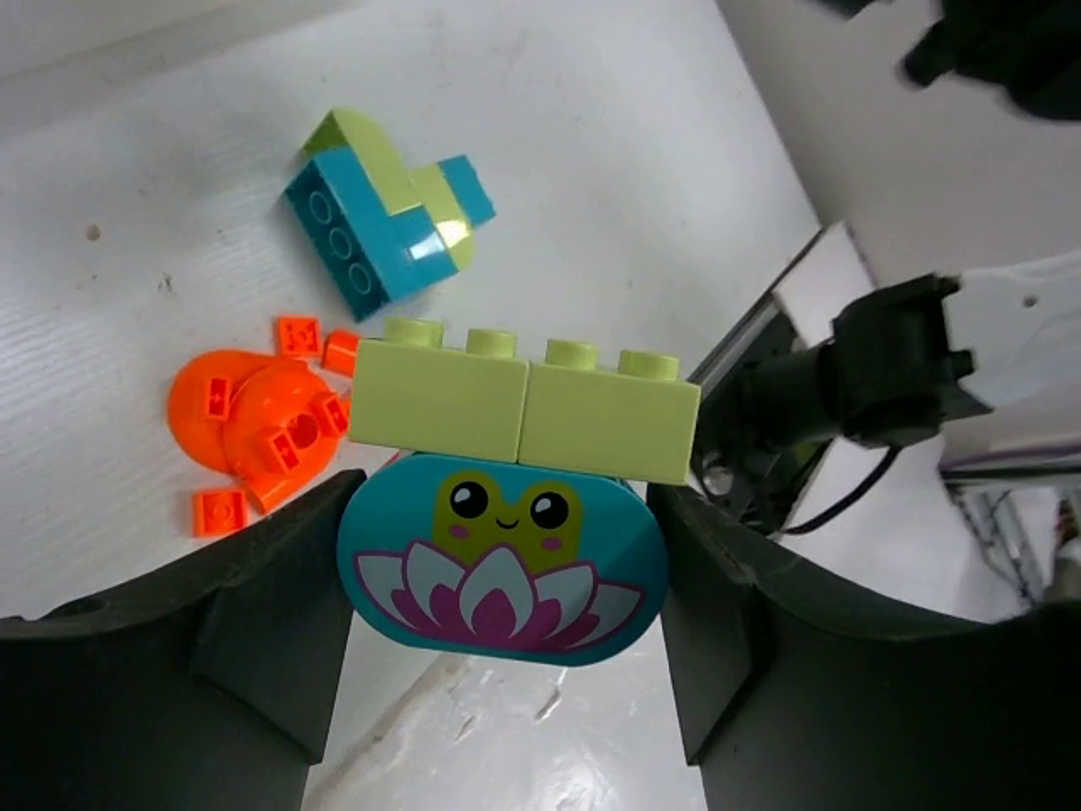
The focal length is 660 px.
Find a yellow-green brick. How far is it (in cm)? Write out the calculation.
Position in the image: (429, 397)
Edge pixels: (355, 376), (524, 400)
Span in pixels = sqrt((524 - 355)^2 + (400 - 376)^2) = 171 px
True span: about 3.1 cm
Distance from the camera = focal length * true span / span in pixels = 660 * 3.1 / 171 = 12.0 cm
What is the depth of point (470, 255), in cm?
29.4
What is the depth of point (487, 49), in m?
0.376
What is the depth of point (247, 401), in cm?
23.1
